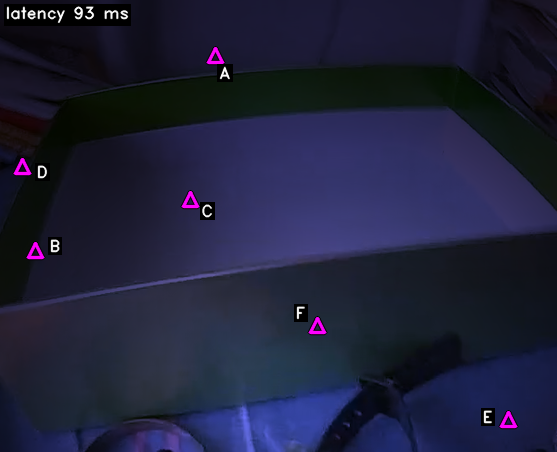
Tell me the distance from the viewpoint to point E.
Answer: about 188 millimeters
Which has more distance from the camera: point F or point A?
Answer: point A
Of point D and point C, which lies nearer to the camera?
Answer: point C
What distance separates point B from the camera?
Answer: about 230 millimeters
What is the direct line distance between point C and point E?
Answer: about 222 millimeters
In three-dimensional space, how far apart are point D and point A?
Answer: about 241 millimeters
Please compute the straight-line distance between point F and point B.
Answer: about 144 millimeters
